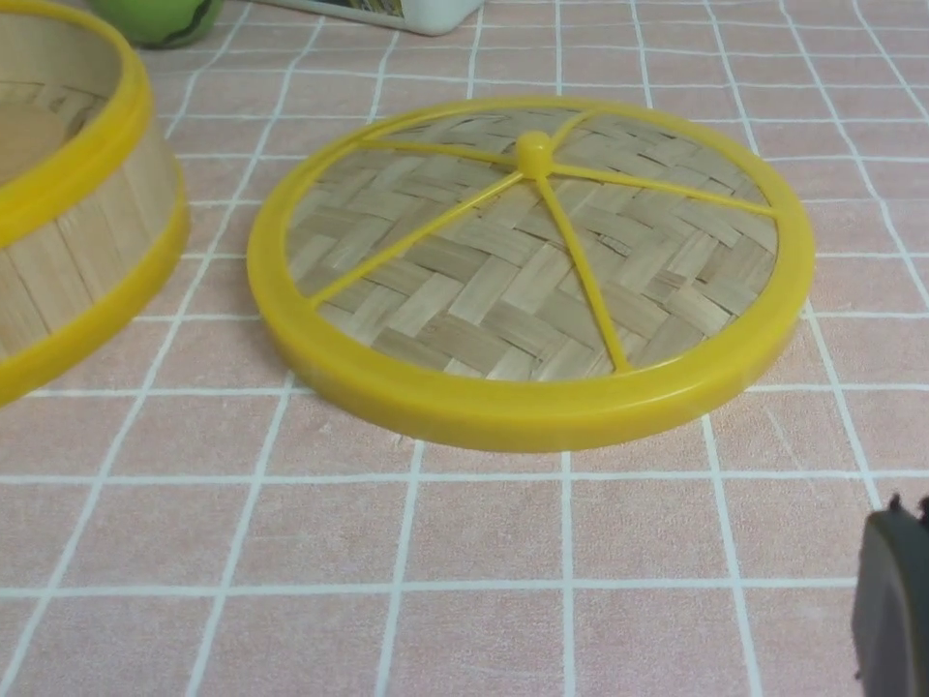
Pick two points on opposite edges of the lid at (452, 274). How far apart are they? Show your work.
Real span: about 20.8 cm
Edges: (251, 274), (810, 274)
Span in the image = 810 - 251 = 559 px
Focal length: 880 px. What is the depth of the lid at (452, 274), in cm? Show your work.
Distance from the camera = focal length * real span / span in the image = 880 * 20.8 / 559 = 32.7 cm
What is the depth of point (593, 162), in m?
0.36
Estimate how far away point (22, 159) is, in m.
0.29
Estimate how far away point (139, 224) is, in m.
0.33
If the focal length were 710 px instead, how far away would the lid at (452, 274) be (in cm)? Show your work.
Distance from the camera = focal length * real span / span in the image = 710 * 20.8 / 559 = 26.4 cm
